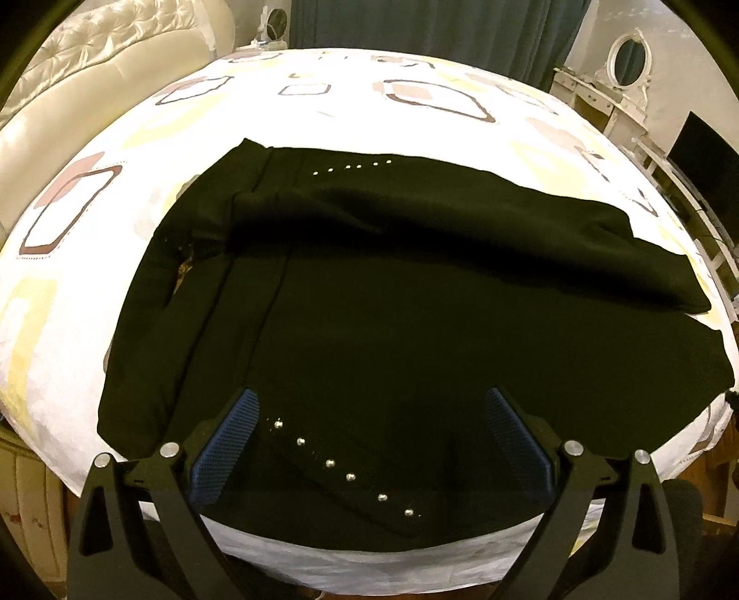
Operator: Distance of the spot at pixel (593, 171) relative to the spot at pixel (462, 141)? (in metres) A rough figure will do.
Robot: 0.35 m
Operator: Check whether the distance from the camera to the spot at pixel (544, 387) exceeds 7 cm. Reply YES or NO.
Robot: YES
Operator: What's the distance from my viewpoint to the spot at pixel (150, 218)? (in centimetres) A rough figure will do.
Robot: 22 cm
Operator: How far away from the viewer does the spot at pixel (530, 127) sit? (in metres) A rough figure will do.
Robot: 0.48 m
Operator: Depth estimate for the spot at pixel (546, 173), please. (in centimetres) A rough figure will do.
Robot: 35 cm
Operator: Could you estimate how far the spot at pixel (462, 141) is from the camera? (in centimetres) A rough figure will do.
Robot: 35 cm
